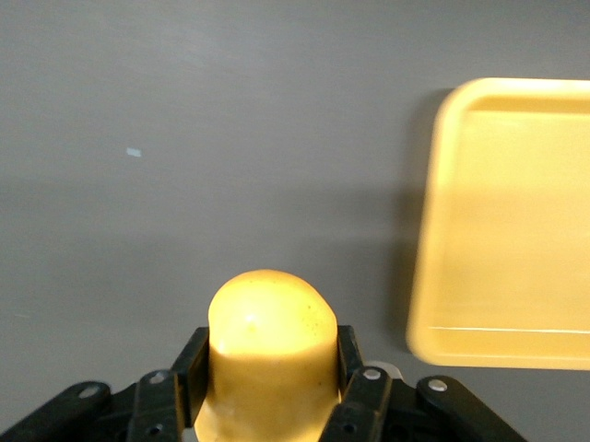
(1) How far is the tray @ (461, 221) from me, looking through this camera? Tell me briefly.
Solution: 0.33 m from the camera.
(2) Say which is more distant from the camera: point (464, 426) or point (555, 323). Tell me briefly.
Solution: Point (555, 323) is further.
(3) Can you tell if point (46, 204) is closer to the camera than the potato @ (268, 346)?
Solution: nope
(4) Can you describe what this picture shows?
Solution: A black gripper holds a smooth, rounded yellow object that looks like a potato, with a yellow tray to the right on a plain grey surface.
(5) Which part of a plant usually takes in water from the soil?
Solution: The roots
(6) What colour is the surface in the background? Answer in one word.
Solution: Grey
